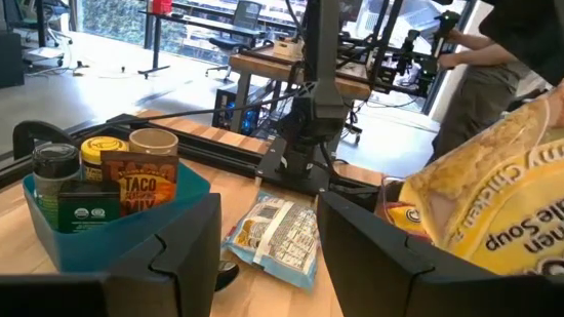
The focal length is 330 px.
Suppose a robot drags the teal tray @ x=83, y=251 a little to the right. Relative to the image, is that away from the centre or toward the centre?
A) toward the centre
B) away from the centre
A
Is a small rightward camera yaw a good way to centre the teal tray @ x=83, y=251?
A) yes
B) no
B
